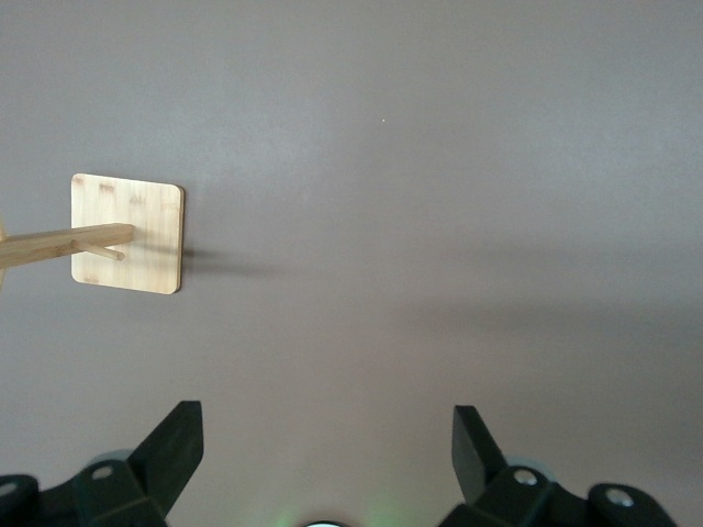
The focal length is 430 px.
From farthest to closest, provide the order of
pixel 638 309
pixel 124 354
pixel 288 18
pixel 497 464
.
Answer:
pixel 124 354 → pixel 638 309 → pixel 288 18 → pixel 497 464

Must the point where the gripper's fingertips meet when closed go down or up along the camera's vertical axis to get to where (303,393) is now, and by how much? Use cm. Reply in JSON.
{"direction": "down", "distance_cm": 13.0}

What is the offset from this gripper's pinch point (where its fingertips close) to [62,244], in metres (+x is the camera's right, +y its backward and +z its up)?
(-0.308, -0.294, 0.088)

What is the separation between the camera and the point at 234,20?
562 millimetres

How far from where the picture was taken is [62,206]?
0.617 meters

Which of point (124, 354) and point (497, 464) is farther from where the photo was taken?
point (124, 354)

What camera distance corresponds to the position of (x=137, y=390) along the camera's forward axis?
664mm

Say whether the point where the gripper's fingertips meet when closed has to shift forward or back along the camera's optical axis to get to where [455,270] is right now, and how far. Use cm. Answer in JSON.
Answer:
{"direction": "forward", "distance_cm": 44.4}

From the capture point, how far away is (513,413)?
643 millimetres

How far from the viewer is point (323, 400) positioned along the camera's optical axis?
653 mm

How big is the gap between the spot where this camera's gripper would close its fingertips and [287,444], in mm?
558

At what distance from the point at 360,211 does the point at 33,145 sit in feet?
1.567

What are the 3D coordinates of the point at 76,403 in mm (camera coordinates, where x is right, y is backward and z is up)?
(-445, -673, -216)

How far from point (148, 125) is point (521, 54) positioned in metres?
0.514

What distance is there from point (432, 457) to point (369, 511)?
140mm

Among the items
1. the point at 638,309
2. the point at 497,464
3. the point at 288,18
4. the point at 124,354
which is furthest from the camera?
the point at 124,354

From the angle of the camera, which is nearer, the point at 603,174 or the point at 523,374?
the point at 603,174

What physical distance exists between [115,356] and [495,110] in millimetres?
665

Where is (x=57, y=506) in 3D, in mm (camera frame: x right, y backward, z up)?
(-70, -100, -56)

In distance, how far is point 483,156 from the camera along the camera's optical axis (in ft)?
1.901

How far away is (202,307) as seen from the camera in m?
0.636

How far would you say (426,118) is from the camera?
0.574 metres

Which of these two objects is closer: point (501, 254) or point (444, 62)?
point (444, 62)

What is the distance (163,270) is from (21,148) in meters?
0.265

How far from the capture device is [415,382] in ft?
2.104

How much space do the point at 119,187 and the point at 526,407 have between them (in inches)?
26.71

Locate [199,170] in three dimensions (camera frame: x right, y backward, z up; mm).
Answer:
(-220, -599, 138)
